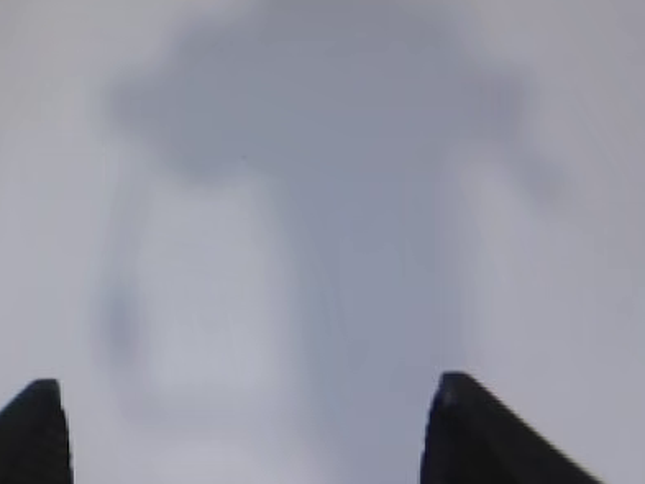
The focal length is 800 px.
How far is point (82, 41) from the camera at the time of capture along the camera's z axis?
1.063 feet

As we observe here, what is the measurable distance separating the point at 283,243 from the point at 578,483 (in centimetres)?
24.7

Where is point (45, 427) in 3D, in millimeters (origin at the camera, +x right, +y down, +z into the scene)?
(-35, 24, 101)

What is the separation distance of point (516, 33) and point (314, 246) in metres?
0.119

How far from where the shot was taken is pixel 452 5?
335mm

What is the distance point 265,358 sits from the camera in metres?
0.332

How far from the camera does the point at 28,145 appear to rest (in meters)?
0.324

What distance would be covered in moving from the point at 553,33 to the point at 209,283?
6.83 inches

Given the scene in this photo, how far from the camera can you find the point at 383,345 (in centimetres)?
33.6

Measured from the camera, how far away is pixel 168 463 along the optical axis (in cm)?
33.1

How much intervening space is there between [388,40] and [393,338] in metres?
0.123

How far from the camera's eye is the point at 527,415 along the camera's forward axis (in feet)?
1.118

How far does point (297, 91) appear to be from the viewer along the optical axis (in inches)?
13.02

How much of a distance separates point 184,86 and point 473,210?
129mm

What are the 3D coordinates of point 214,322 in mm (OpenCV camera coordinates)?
(-45, 33, 331)

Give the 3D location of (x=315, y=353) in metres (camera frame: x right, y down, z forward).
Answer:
(-0.003, 0.046, 0.334)

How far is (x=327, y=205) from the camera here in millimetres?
333

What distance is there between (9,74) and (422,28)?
171 mm
